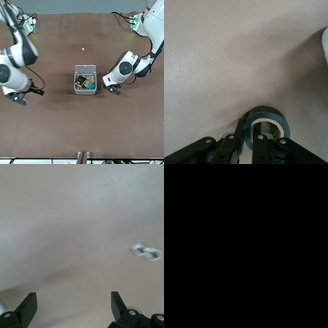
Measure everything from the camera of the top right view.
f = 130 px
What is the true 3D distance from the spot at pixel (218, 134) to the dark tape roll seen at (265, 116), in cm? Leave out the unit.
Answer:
6.6
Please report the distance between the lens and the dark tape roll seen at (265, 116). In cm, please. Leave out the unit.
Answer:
14.3
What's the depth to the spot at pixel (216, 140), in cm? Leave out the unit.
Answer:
16.7
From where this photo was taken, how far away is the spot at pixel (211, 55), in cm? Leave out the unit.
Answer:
14.9
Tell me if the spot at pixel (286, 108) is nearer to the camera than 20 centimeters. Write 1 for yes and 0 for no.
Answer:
1
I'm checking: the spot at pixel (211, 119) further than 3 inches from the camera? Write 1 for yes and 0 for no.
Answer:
1
